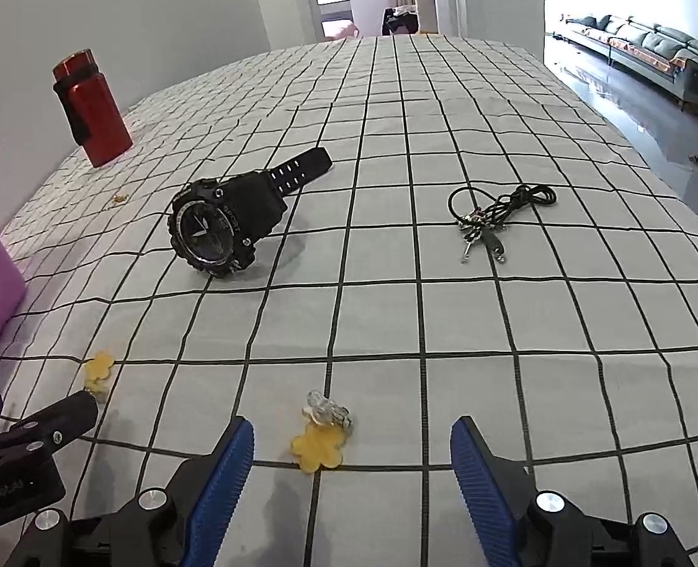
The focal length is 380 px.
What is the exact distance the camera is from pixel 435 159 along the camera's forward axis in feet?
0.918

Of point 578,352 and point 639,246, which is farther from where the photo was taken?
point 639,246

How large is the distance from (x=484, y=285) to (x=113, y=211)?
1.127 ft

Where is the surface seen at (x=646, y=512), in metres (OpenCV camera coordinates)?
(0.112, 0.079, 0.089)

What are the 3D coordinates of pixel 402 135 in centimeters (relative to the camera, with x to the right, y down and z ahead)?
(4.7, -13.3, 32.0)

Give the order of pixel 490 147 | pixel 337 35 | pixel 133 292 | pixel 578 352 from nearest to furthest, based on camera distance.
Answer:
pixel 578 352, pixel 133 292, pixel 490 147, pixel 337 35

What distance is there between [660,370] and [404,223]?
16.2 cm

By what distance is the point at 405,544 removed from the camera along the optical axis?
103mm

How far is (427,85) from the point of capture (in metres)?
0.433

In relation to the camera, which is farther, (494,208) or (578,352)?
(494,208)

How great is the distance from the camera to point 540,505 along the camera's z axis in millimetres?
64

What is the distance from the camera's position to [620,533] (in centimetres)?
5.6

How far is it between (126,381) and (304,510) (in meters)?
0.119

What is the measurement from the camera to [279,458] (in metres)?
0.132

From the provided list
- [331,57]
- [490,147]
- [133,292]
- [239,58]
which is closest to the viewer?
[133,292]

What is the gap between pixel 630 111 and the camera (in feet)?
8.880

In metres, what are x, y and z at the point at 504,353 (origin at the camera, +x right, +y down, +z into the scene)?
(0.066, 0.028, 0.151)

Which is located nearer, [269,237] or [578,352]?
[578,352]

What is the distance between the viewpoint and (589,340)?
5.80 inches

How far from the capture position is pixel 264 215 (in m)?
0.195

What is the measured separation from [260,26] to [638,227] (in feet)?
6.755

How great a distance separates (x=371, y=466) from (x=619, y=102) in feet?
14.347

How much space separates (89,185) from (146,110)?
370 millimetres
